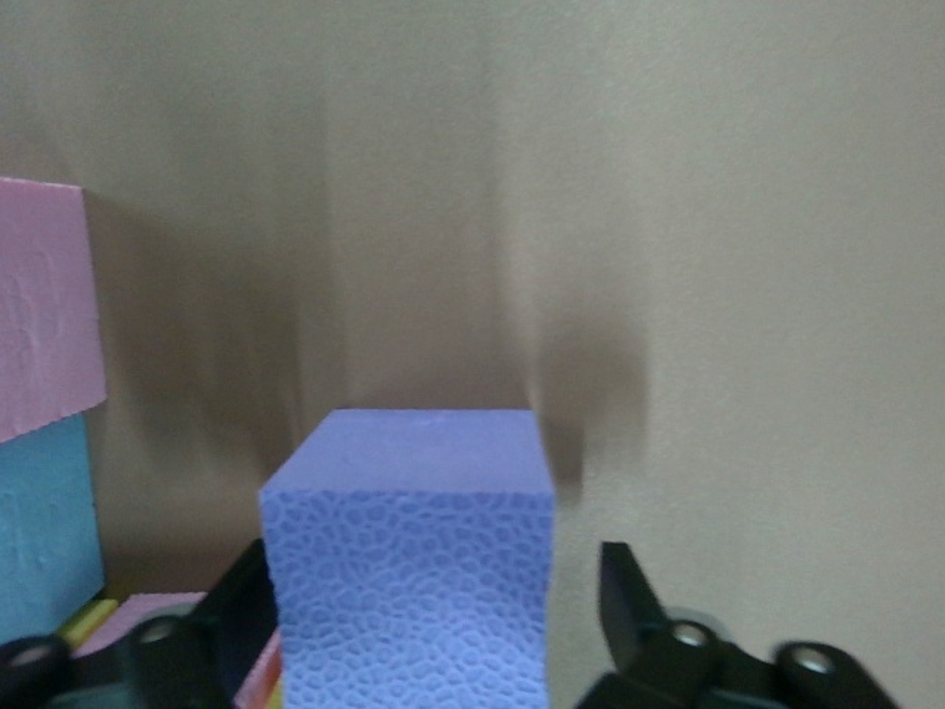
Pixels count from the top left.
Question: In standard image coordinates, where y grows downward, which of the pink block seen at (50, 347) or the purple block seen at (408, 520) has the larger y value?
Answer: the purple block

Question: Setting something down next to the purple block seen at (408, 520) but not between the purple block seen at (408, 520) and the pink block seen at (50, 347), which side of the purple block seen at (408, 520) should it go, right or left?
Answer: right

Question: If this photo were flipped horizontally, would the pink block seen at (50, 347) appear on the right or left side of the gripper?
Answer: right

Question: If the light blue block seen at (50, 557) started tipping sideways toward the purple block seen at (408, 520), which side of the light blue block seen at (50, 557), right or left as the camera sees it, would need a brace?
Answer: right

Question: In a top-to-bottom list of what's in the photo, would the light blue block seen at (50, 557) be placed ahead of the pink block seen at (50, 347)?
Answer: no

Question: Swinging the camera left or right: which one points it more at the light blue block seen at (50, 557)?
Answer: left

